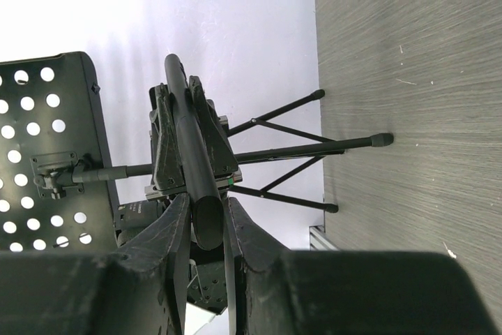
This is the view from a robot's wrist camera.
<question>How distant is the remote control at pixel <190, 150> from the gripper fingertips? [mm] Number only.</question>
<answer>28</answer>
